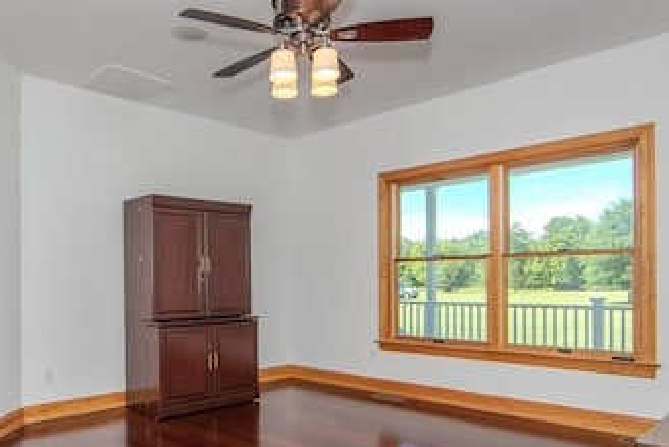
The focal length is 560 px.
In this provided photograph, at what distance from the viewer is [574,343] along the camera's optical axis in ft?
14.7

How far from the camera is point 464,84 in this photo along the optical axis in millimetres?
4952

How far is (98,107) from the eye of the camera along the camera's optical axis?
15.4 feet

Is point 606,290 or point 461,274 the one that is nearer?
point 606,290

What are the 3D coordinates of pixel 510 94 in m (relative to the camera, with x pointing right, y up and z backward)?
(1.39, 1.01, -4.84)

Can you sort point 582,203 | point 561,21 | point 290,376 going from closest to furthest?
point 561,21
point 582,203
point 290,376

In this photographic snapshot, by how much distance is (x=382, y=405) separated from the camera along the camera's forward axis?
190 inches

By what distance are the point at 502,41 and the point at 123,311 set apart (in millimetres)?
3645

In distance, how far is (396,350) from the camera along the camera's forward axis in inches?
210

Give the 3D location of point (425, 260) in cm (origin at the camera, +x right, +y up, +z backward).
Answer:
(83, -37, -540)

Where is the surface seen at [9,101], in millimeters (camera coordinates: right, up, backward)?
(-2430, 903, -3970)

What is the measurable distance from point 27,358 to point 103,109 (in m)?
2.18

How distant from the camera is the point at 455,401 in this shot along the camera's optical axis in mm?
4867

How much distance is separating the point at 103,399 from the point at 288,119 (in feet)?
10.5

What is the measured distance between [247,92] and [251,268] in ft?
5.99

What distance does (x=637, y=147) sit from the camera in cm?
428

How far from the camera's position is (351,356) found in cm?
567

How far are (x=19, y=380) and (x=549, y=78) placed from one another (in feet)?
15.4

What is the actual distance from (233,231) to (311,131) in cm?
171

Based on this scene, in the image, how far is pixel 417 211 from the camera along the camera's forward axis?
5.57 m

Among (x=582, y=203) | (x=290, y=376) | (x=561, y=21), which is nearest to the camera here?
(x=561, y=21)

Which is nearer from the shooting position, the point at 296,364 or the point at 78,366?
the point at 78,366
